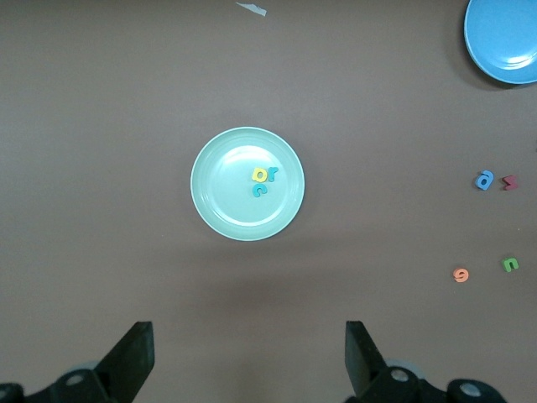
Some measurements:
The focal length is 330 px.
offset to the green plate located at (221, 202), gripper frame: 7.9 cm left, 2.9 cm up and 42.8 cm forward.
